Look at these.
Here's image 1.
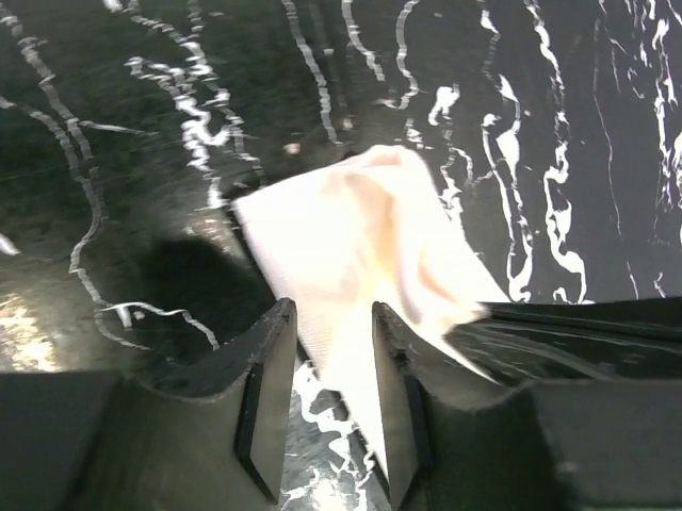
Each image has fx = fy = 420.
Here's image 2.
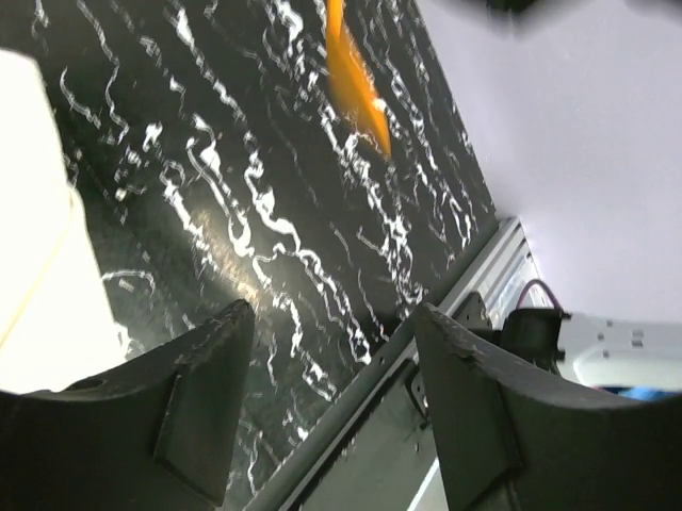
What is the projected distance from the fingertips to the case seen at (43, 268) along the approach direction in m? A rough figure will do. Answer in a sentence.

I'd say 0.06 metres.

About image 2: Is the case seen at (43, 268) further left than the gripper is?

Yes

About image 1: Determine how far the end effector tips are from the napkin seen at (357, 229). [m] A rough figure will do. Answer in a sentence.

That's about 0.04 metres.

